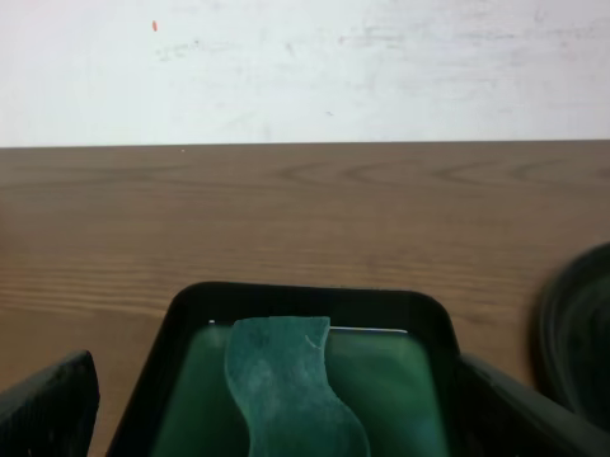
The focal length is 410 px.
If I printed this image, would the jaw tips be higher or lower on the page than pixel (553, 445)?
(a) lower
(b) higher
(b)

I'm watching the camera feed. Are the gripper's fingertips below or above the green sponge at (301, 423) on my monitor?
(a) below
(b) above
(b)

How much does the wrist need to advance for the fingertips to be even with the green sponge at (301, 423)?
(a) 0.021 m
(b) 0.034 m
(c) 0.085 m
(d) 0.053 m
(c)

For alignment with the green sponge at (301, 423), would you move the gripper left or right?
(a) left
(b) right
(b)

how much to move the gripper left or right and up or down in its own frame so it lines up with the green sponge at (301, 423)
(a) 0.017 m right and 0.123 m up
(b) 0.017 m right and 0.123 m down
(b)

